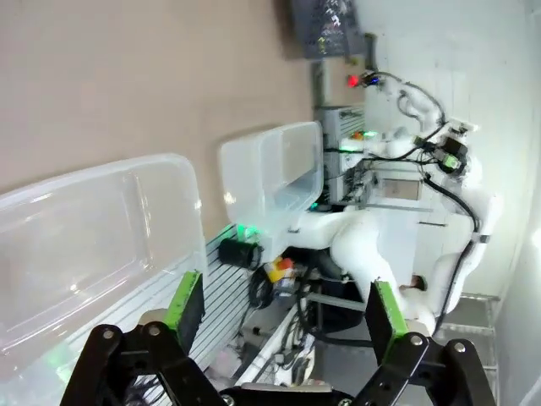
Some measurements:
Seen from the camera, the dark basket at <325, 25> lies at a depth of 0.69 m.
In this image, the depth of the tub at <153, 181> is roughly 0.51 m.
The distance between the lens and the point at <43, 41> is 0.28 m.
